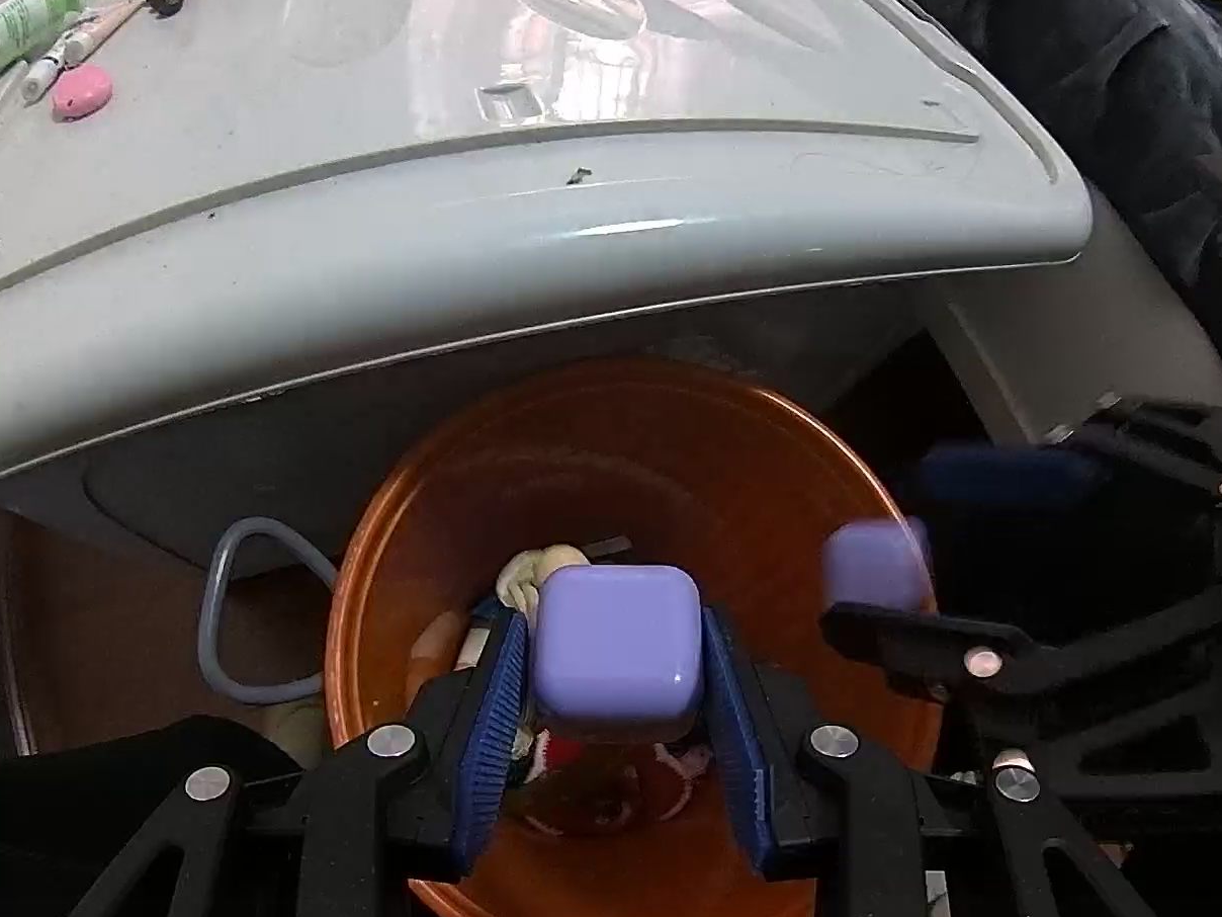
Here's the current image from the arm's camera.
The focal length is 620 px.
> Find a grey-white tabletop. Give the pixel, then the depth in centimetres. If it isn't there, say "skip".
[510, 154], 18.5cm
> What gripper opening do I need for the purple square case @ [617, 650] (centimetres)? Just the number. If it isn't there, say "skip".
3.1
